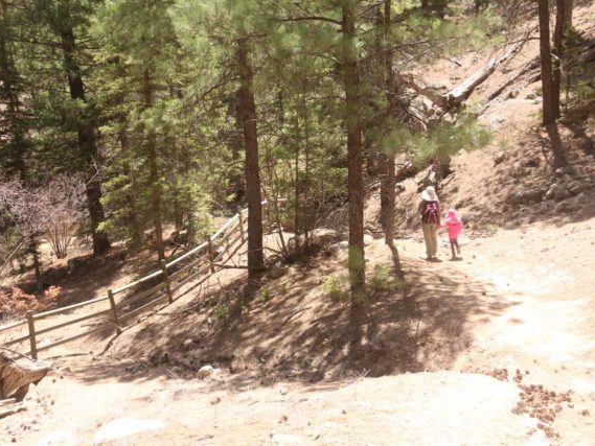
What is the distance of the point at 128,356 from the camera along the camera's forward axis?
453 inches

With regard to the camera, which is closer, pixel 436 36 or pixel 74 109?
pixel 436 36

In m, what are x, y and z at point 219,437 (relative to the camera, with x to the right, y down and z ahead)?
(-0.78, 2.14, 5.45)

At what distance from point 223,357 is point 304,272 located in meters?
2.83

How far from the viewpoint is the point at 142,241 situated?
17.3 metres

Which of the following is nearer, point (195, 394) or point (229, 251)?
point (195, 394)

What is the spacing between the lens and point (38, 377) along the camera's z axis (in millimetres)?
9395

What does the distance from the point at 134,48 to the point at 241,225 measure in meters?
6.37

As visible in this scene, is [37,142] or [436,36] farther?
[37,142]

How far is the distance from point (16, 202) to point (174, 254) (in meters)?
7.30

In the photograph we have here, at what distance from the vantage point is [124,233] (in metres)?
17.8

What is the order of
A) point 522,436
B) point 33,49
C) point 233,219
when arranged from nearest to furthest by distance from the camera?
point 522,436 → point 233,219 → point 33,49

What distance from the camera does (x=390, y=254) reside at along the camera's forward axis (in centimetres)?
1139

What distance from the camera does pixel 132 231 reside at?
1662 cm

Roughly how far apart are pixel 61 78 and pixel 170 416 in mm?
17801

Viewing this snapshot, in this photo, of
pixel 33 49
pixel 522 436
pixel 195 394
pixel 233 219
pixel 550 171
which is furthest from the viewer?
pixel 33 49

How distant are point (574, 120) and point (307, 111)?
8.50 metres

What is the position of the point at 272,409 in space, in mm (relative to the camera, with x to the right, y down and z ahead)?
(-287, 2146, 6248)

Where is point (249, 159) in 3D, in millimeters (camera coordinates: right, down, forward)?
(-1036, -1376, 11769)

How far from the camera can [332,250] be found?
40.1 ft

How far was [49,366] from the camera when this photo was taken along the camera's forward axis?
32.4 feet

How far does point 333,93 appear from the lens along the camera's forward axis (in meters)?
9.05

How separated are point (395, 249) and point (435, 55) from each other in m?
4.31
